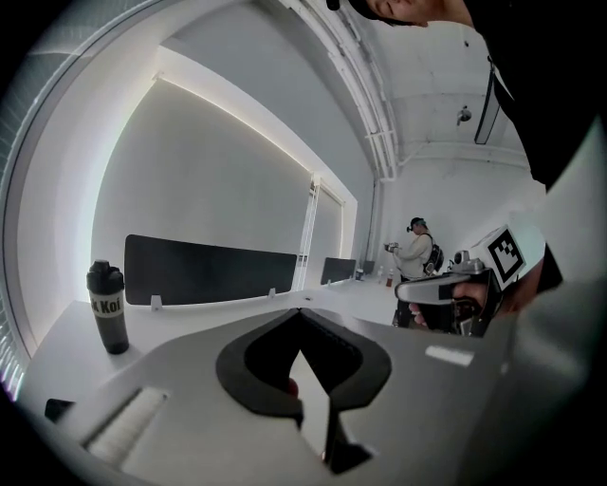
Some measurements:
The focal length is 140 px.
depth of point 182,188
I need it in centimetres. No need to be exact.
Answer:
49
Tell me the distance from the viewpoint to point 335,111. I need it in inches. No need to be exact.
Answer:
48
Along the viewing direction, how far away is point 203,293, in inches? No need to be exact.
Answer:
19
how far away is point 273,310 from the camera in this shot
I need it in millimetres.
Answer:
605
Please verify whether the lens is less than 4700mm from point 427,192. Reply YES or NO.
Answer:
YES
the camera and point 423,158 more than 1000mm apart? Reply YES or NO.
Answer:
YES
